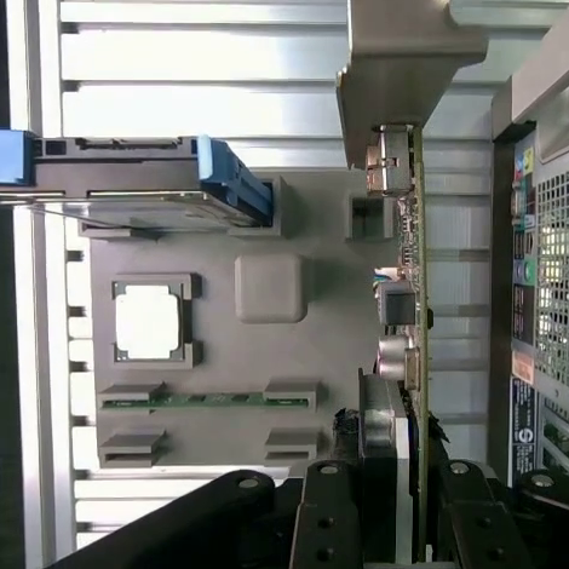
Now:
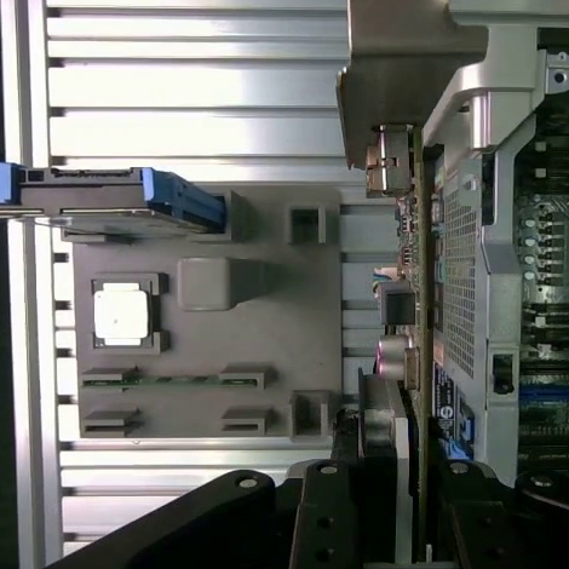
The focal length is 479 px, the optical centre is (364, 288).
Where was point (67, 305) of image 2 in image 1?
[82, 311]
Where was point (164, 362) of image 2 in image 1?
[196, 378]
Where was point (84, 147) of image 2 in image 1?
[101, 127]
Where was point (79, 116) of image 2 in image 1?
[96, 91]
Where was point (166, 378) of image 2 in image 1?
[200, 396]
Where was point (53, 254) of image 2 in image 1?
[67, 252]
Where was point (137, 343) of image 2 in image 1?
[166, 356]
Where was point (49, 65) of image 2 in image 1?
[61, 31]
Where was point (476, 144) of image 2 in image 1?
out of view
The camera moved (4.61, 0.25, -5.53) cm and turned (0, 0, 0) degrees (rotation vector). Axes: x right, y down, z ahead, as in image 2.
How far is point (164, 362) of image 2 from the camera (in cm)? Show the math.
In image 1: (196, 378)
Lens distortion: small
Without the rotation = (196, 378) rotated by (0, 0, 0) degrees = (196, 378)
Shift in x = 196 − 164 = 32 px
Pixels from centre = 196 − 364 = -168 px
Depth = (focal length × move right − pixels from centre × move ahead) / shift = (479 × 4.61 − (-168) × (-5.53)) / 32 = (2208.19 − 929.04) / 32 = 1279.15 / 32 = 40.0 cm
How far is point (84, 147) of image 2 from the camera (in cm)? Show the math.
In image 1: (101, 127)
Lens distortion: small
Without the rotation = (101, 127) rotated by (0, 0, 0) degrees = (101, 127)
Shift in y = 127 − 147 = -20 px
Pixels from centre = 127 − 288 = -161 px
Depth = (focal length × move down − pixels from centre × move ahead) / shift = (479 × 0.25 − (-161) × (-5.53)) / (-20) = (119.75 − 890.33) / (-20) = -770.58 / (-20) = 38.5 cm
